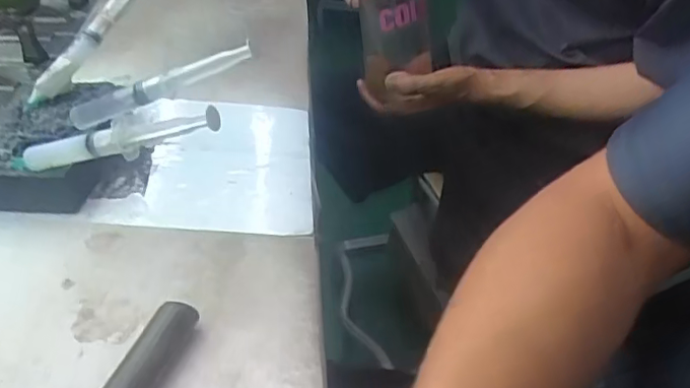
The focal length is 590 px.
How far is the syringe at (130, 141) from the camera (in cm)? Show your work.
Edges: (22, 168), (216, 107)
Physical span ≈ 12.9 cm
Apparent span = √((216 − 22)² + (168 − 107)²) = 203 px
Distance = focal length × physical span / apparent span = 590 × 12.9 / 203 = 37.5 cm
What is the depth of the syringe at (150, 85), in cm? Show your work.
Edges: (70, 121), (251, 53)
Physical span ≈ 13.6 cm
Apparent span = √((251 − 70)² + (121 − 53)²) = 193 px
Distance = focal length × physical span / apparent span = 590 × 13.6 / 193 = 41.6 cm
